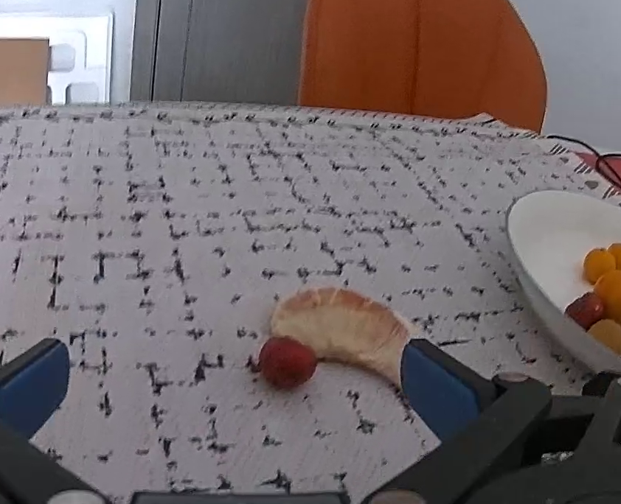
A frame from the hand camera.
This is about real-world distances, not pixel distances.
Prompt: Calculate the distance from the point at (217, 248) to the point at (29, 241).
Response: I get 0.11 m.

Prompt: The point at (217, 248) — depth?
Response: It's 0.31 m away.

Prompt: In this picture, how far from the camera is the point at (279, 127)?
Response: 0.47 m, roughly.

